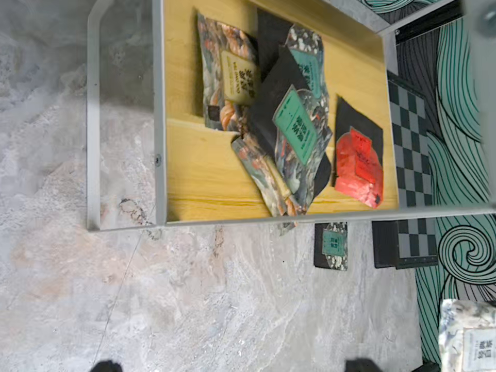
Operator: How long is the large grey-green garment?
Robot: no large grey-green garment in view
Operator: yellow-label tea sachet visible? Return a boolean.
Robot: true
